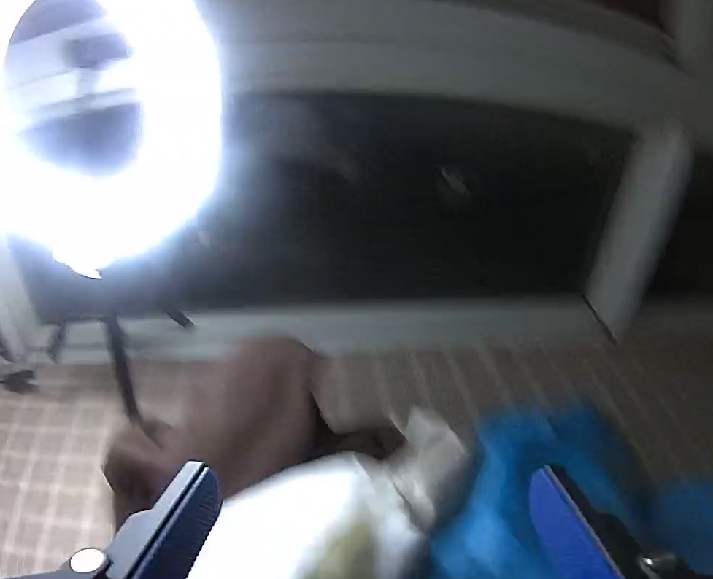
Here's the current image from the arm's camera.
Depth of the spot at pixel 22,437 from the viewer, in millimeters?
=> around 416 millimeters
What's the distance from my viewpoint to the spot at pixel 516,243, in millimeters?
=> around 570 millimeters
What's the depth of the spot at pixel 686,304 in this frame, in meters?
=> around 0.662 meters
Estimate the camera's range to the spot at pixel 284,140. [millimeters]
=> around 461 millimeters
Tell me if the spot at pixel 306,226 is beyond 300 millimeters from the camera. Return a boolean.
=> true
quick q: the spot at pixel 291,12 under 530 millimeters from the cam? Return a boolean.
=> true
